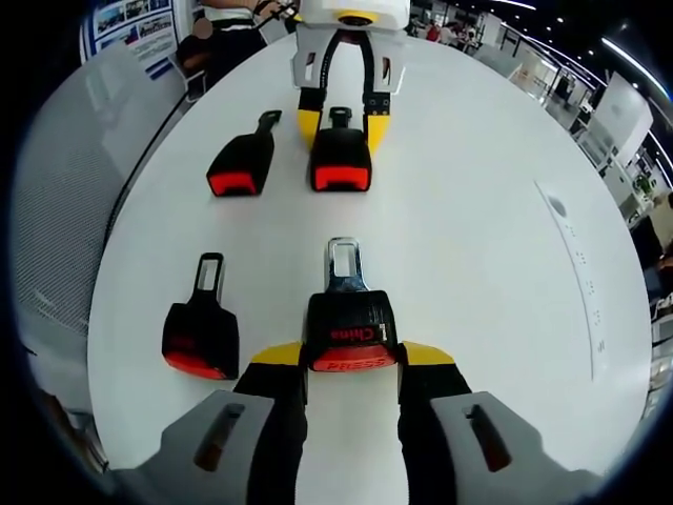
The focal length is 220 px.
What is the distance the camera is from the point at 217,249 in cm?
15.9

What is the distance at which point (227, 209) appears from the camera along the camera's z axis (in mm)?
178

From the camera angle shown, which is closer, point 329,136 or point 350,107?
point 329,136

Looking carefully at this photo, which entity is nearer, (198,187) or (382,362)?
(382,362)

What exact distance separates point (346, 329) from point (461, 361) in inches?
3.57

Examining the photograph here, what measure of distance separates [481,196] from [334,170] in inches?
6.35

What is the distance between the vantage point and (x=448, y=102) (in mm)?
322

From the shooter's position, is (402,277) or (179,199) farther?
(179,199)

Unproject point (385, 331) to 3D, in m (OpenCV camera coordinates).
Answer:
(0.021, 0.043, 0.112)

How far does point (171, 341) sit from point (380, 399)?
136 millimetres

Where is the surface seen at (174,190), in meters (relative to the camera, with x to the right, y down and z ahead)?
(-0.192, -0.067, 0.189)

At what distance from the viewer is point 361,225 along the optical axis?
6.97 inches

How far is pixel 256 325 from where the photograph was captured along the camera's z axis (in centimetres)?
13.4

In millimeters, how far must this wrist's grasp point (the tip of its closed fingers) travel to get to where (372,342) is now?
25

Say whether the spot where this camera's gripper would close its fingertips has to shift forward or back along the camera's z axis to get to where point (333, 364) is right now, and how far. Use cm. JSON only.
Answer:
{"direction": "back", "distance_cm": 2.0}

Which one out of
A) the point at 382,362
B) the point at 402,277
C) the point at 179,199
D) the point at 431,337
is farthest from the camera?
the point at 179,199

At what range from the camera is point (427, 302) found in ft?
0.490

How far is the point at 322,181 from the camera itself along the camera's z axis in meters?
0.177

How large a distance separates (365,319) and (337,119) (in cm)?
23.4

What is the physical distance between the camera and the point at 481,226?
0.186 m

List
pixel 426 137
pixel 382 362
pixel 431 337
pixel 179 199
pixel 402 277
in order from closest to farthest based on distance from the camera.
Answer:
pixel 382 362, pixel 431 337, pixel 402 277, pixel 179 199, pixel 426 137

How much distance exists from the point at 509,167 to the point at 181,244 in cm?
41.3

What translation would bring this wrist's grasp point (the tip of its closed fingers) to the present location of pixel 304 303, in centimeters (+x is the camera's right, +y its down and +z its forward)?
(-3.1, -2.7, 1.9)

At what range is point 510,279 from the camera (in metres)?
0.161

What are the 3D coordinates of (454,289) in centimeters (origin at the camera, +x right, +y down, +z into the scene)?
(8.4, 3.0, 15.5)

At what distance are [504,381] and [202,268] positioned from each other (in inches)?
9.98

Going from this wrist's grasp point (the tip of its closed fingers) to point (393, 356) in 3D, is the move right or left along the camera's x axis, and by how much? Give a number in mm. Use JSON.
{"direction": "right", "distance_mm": 22}
